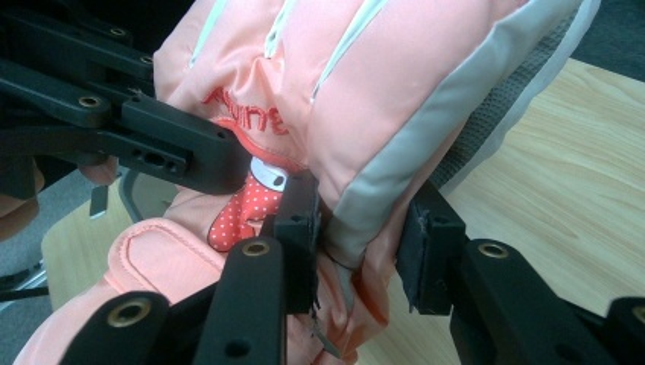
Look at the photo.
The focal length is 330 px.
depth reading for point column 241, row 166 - 9.8 cm.
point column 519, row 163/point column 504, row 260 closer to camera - Point column 504, row 260.
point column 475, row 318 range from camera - 6.4 cm.
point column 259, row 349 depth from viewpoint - 4.5 cm.
